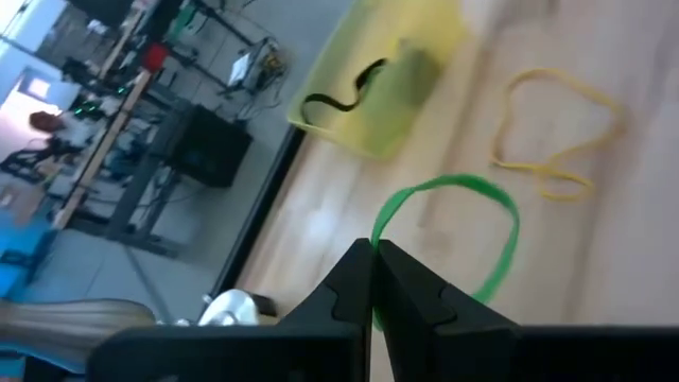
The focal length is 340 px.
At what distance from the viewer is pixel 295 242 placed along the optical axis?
0.39 m

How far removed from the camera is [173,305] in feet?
8.13

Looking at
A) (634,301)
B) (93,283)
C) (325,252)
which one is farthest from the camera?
(93,283)

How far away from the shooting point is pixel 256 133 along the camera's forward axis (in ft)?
9.05

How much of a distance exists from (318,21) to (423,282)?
3.17 m

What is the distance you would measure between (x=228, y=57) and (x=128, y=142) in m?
1.32

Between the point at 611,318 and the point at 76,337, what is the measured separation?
1.122 ft

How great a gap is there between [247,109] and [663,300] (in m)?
3.12

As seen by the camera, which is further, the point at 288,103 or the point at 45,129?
the point at 45,129

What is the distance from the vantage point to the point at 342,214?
356 mm

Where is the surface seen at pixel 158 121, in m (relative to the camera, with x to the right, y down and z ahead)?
(-1.542, -0.612, 2.864)

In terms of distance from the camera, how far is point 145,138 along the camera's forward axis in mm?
2996

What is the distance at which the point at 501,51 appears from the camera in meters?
0.30

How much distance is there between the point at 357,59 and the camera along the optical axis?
0.42 m

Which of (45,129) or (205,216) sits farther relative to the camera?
(45,129)

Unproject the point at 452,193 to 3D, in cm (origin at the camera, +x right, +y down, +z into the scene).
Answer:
(8.8, -0.1, 27.6)

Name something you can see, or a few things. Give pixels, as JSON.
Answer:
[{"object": "green rubber band", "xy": [456, 229]}]

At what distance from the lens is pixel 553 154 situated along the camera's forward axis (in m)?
0.23
